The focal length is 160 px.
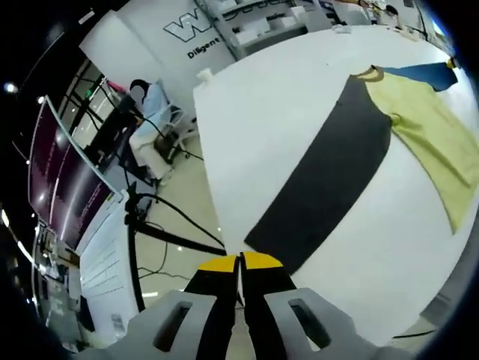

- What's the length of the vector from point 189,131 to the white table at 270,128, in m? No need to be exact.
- 2.0 m.
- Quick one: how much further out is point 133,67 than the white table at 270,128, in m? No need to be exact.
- 1.1 m.
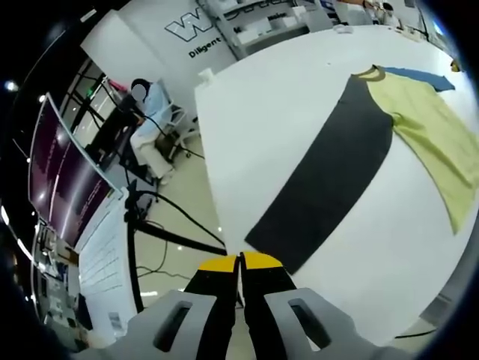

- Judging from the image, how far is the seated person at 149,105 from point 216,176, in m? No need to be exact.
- 1.7 m.
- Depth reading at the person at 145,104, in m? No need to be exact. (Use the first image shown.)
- 1.4 m.
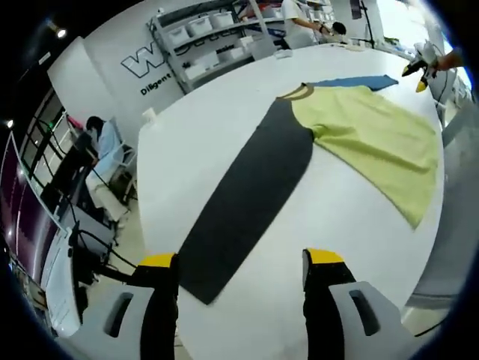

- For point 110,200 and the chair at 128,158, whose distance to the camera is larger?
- The chair at 128,158.
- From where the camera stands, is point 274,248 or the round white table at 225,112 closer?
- Point 274,248.
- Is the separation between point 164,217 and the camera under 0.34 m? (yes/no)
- Yes.
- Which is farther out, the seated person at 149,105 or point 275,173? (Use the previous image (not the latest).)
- The seated person at 149,105.
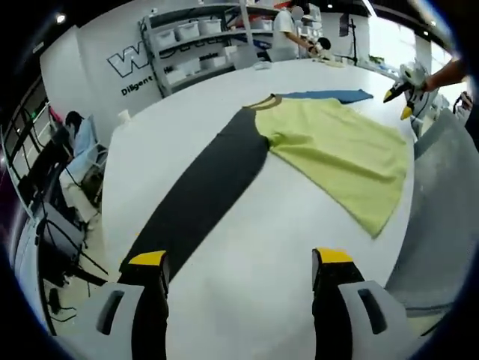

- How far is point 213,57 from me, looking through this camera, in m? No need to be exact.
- 2.2 m.
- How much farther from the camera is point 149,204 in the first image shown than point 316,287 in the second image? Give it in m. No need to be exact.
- 1.7 m.
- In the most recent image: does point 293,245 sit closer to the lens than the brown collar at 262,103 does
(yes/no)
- Yes.
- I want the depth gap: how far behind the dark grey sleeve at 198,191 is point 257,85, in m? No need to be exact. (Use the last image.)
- 0.4 m.
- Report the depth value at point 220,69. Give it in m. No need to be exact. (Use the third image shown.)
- 2.2 m.
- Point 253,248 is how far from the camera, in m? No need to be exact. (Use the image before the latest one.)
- 0.2 m.
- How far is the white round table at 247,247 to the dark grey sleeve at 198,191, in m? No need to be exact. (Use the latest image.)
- 0.1 m.
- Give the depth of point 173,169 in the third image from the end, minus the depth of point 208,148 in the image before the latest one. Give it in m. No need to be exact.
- 1.6 m.
